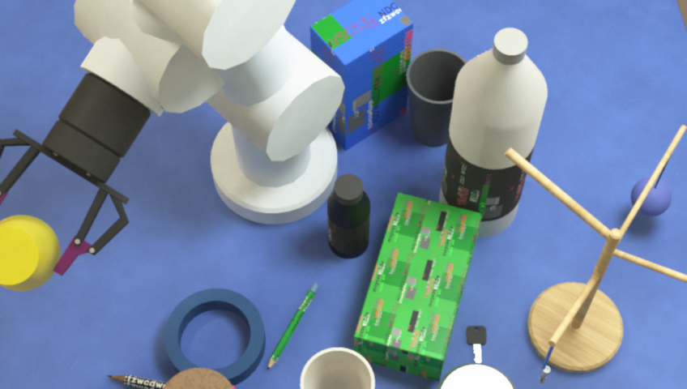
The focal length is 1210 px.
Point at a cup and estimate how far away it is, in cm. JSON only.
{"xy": [436, 86], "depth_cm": 137.9}
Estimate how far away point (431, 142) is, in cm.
138.6
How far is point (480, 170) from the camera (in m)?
1.21
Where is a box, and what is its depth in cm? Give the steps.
Pixel: (417, 286)
Edge pixels: (394, 369), (438, 202)
Size in the image = √((438 - 394)² + (369 - 202)²) = 173 px
True size ≈ 18.2 cm
Distance from the camera = focal length × true size / size in the image = 1210 × 18.2 / 173 = 127.3 cm
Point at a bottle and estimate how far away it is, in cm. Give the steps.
Pixel: (348, 217)
Edge pixels: (327, 216), (369, 216)
Size in the image = 369 - 327 = 42 px
True size ≈ 4.4 cm
Distance from the camera = focal length × true size / size in the image = 1210 × 4.4 / 42 = 126.8 cm
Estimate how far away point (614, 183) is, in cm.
137.5
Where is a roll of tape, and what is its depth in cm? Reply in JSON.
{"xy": [211, 303], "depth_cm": 128.8}
